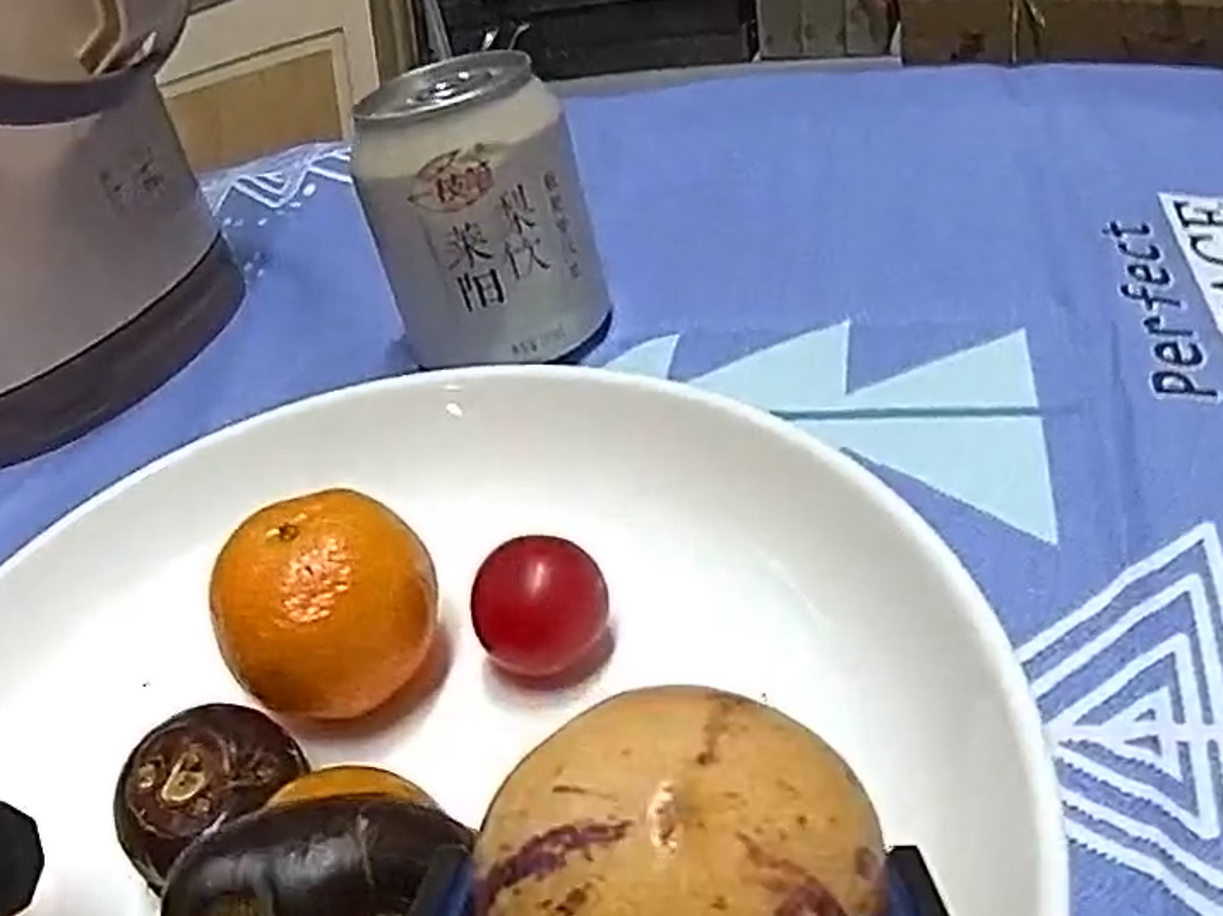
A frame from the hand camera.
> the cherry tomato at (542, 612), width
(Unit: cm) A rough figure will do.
3 centimeters
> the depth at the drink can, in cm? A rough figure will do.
26 centimeters
